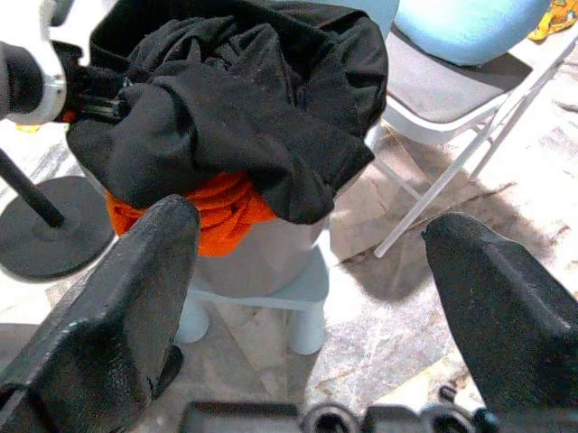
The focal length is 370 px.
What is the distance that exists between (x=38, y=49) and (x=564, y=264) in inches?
46.28

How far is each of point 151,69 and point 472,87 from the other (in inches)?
23.31

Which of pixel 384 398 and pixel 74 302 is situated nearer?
pixel 74 302

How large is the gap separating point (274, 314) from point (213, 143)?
2.208ft

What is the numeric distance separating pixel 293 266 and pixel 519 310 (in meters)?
0.491

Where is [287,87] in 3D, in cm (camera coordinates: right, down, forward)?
(0.0, -11.7, 33.7)

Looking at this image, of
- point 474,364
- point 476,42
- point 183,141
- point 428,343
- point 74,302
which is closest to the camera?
point 74,302

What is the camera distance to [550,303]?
63mm

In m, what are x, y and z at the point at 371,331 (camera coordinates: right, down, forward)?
(0.194, 0.271, 0.847)

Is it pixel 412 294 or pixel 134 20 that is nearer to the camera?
pixel 134 20

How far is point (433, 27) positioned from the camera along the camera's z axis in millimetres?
709

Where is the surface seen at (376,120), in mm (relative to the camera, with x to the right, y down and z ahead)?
(94, -99, 389)

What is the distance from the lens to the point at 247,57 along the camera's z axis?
33.5cm

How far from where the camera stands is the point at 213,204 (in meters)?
0.268

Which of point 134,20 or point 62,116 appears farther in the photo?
point 134,20

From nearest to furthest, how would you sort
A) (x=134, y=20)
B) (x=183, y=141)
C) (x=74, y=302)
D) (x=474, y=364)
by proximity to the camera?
(x=74, y=302), (x=474, y=364), (x=183, y=141), (x=134, y=20)

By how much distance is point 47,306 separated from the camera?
83.7 cm

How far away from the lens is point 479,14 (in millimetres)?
656

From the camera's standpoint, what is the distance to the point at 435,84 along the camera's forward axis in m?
0.683

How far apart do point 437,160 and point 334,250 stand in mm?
451

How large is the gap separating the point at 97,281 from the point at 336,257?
0.893 m

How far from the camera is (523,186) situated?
1093 millimetres

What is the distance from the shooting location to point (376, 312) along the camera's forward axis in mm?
870
